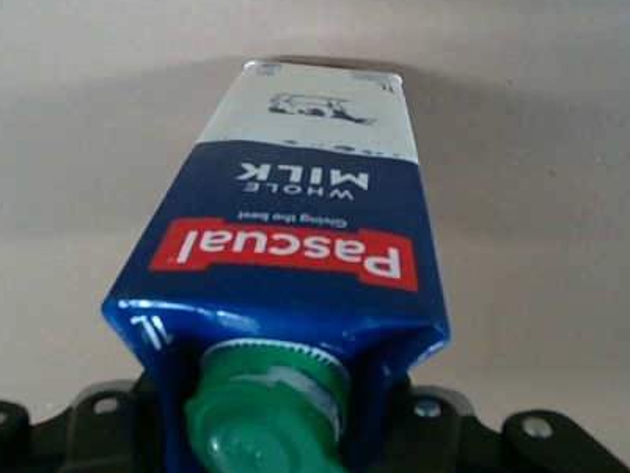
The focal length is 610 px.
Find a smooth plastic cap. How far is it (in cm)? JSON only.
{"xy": [260, 426], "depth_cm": 11.1}
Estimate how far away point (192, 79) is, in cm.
32.3
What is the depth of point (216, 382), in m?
0.115
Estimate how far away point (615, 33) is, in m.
0.311
